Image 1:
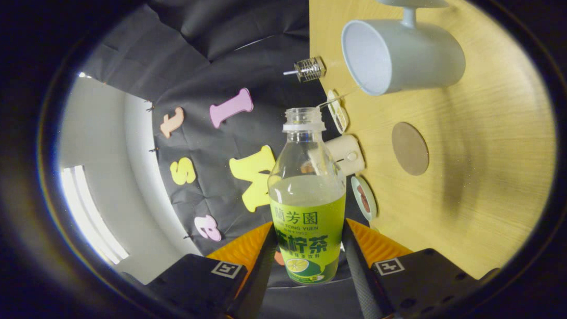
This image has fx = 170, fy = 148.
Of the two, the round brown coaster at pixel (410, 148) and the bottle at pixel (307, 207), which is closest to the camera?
the bottle

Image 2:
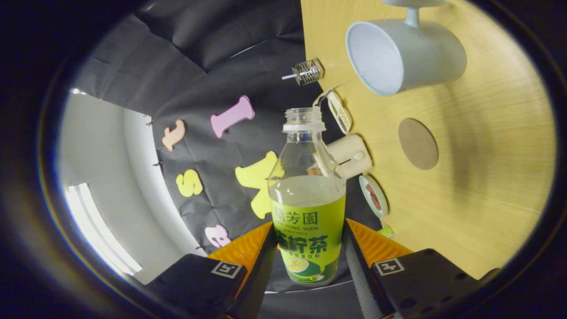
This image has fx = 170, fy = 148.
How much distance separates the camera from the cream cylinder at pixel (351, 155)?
474 mm

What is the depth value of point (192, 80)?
909 mm

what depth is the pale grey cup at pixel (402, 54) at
74 mm

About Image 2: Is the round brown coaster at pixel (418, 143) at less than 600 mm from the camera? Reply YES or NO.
YES

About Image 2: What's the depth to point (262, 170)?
876 mm

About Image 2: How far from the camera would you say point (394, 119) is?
302 mm

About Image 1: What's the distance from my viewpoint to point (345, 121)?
544 mm

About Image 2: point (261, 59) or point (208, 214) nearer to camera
point (261, 59)

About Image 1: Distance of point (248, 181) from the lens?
909 mm

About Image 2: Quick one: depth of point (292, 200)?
110 mm

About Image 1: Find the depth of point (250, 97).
830 mm

